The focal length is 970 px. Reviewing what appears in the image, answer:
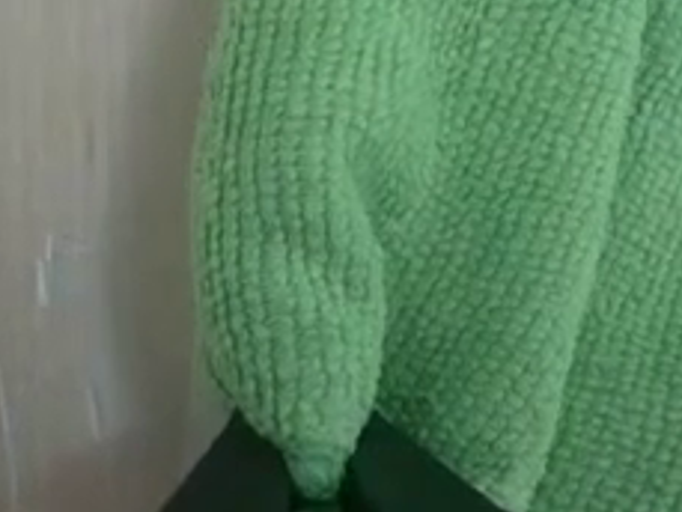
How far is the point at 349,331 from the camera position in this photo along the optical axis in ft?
0.320

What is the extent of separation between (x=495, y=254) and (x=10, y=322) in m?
0.054

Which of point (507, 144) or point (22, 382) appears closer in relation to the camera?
point (22, 382)

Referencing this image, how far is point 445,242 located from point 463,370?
1.4 cm

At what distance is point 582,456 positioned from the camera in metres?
0.118

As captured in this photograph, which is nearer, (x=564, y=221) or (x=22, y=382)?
(x=22, y=382)

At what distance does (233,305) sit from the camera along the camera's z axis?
9.4cm

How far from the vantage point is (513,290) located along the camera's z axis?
0.111 m

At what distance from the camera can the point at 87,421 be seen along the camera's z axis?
0.290 ft

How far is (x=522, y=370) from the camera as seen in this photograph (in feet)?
0.363

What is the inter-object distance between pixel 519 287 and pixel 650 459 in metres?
0.027

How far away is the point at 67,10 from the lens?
0.091 metres

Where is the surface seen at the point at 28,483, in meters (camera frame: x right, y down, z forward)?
(-0.029, 0.021, 0.085)

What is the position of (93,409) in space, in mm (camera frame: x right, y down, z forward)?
(-23, 15, 89)

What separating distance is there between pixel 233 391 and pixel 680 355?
5.8cm

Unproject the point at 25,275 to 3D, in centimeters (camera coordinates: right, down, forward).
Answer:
(-2.9, 0.2, 8.7)

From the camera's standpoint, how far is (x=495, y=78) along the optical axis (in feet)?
0.374

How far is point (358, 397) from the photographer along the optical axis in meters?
0.094

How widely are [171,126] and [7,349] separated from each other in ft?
0.090
